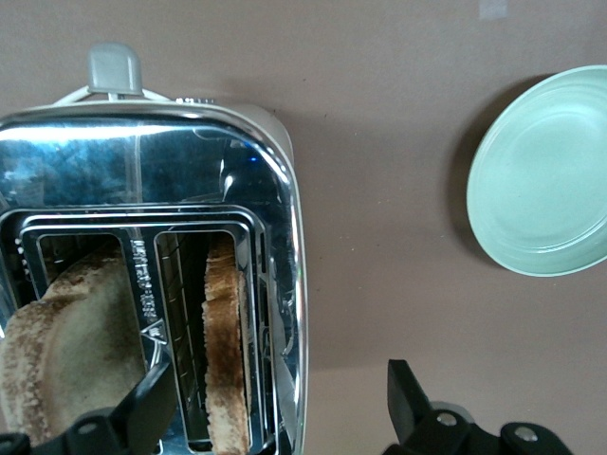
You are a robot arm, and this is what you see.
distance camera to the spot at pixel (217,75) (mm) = 312
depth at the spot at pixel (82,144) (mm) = 150
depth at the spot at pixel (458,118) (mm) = 338
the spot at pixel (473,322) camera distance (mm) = 416
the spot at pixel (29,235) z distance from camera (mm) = 163
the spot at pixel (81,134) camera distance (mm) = 148
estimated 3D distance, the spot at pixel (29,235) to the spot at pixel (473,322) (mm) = 416
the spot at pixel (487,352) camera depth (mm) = 432
